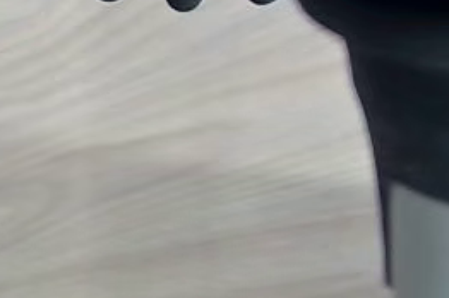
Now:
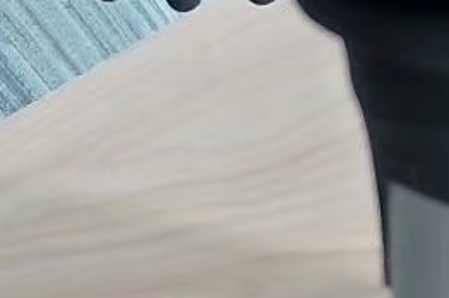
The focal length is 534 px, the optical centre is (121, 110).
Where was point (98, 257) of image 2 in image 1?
out of view
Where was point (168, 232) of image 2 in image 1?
out of view
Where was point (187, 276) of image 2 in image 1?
out of view
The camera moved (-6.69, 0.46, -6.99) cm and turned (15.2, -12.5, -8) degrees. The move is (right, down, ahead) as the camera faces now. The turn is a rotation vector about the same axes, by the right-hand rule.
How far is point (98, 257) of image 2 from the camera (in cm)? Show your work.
In image 1: out of view, so can't triangulate
Estimated depth ≈ 41.4 cm
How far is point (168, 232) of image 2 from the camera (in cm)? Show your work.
In image 1: out of view, so can't triangulate
Estimated depth ≈ 37.2 cm
